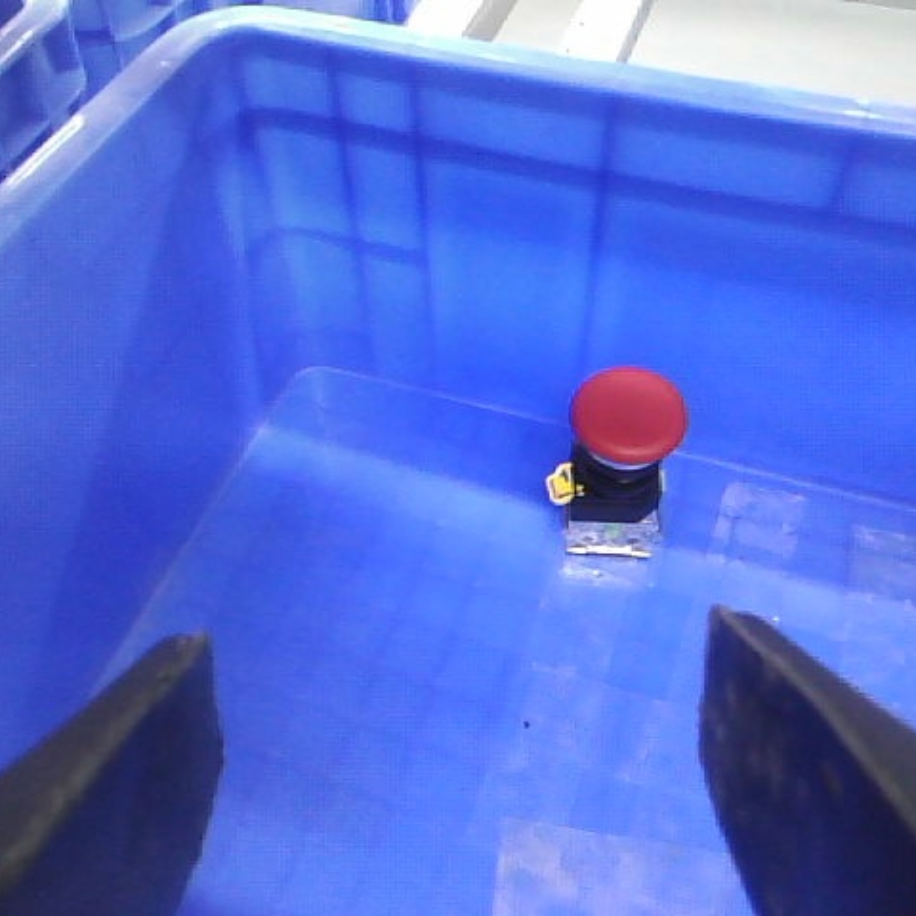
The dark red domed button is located 20.6 cm from the end effector's fingertips.
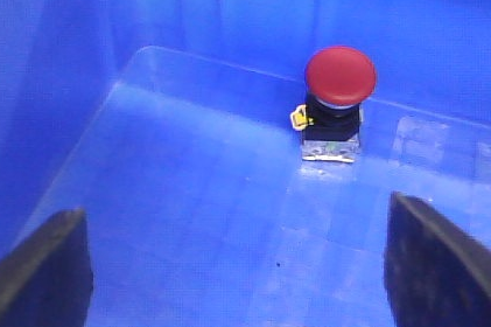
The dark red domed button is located 20.7 cm from the end effector's fingertips.
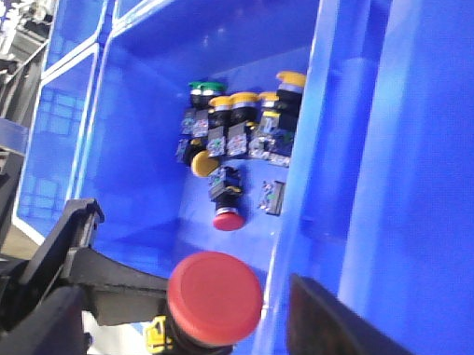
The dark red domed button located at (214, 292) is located 6.3 cm from the end effector's fingertips.
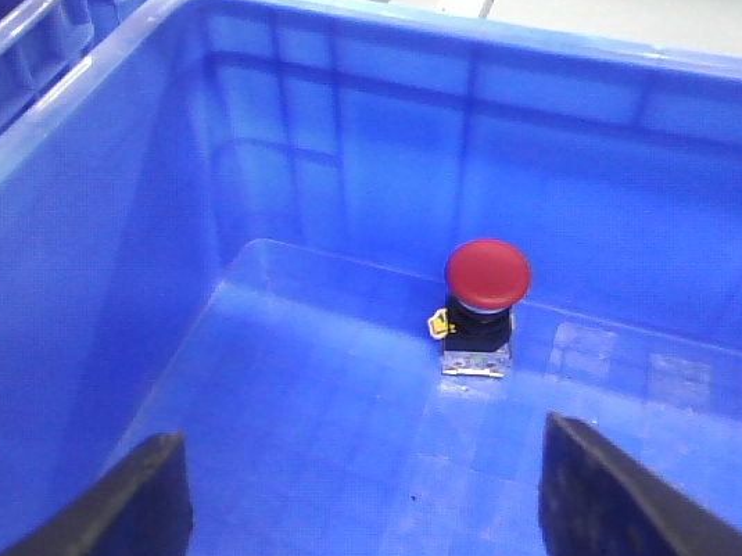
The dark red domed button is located 20.6 cm from the end effector's fingertips.
